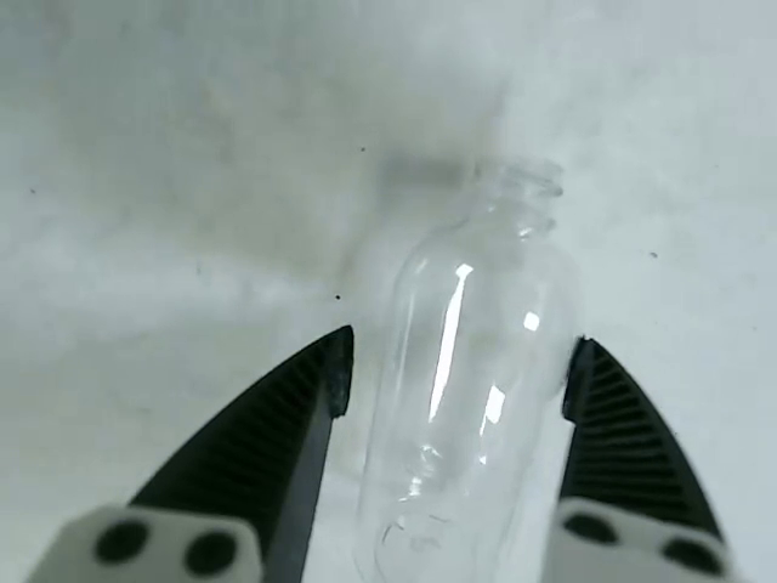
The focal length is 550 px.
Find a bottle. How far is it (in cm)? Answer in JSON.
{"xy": [483, 324], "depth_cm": 14.7}
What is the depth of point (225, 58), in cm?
11.7
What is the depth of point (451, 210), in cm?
13.7
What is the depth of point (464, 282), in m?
0.142
